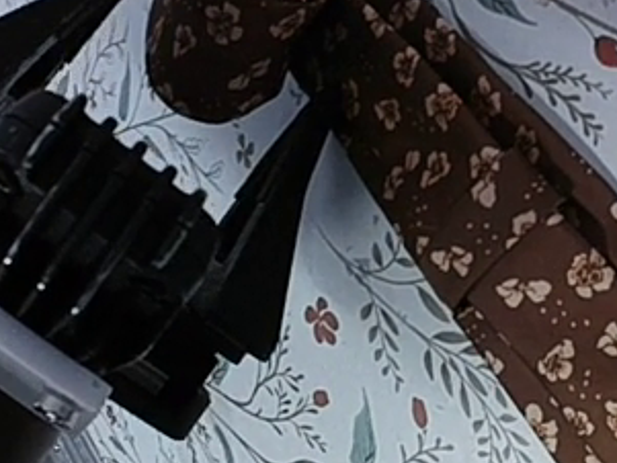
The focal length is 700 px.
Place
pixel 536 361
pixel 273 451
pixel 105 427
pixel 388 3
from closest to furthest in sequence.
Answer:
pixel 536 361
pixel 388 3
pixel 273 451
pixel 105 427

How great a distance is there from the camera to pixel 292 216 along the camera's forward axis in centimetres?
18.2

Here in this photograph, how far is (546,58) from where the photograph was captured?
0.145 m

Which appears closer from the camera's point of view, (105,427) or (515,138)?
(515,138)

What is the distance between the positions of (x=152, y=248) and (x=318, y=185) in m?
0.079

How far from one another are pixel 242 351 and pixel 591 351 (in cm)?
8.2

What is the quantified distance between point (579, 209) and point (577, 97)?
24 mm

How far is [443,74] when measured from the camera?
16.5cm

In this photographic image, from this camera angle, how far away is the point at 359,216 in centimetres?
20.6

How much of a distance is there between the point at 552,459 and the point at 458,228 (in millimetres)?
63

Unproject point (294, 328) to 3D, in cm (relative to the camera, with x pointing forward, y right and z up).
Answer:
(24.4, -0.5, -3.4)

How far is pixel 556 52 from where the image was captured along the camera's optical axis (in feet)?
0.468

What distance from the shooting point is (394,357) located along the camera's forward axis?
8.01 inches

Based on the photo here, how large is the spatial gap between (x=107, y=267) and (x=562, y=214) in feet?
0.325

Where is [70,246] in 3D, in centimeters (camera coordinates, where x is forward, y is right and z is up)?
(14.7, -5.2, -0.4)

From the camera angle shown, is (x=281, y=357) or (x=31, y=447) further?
(x=281, y=357)

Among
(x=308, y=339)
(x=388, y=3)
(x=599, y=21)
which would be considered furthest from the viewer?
(x=308, y=339)

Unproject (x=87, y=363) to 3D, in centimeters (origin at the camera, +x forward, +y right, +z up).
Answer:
(15.5, -5.1, -3.0)

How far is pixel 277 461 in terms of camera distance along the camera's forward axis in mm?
271

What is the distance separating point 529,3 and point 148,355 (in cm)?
12.2

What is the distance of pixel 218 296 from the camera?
166 mm

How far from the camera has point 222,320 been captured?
0.544ft

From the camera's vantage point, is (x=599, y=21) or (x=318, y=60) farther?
(x=318, y=60)
